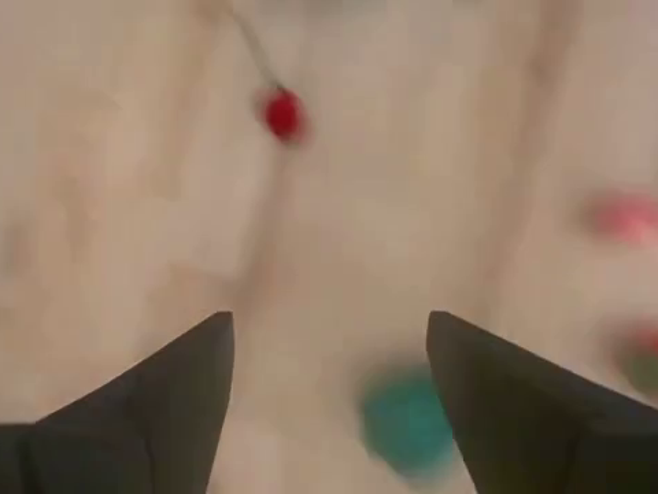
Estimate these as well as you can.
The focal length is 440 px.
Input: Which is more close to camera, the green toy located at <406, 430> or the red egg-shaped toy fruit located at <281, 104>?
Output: the green toy
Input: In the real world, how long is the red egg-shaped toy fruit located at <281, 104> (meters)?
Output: 0.030m
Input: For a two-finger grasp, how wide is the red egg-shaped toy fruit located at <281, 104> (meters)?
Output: 0.021m
